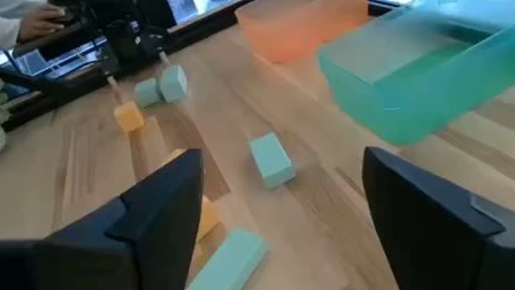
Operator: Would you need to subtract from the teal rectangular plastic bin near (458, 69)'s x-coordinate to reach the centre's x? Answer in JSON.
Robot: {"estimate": "yes"}
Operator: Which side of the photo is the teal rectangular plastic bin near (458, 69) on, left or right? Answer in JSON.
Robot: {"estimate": "right"}
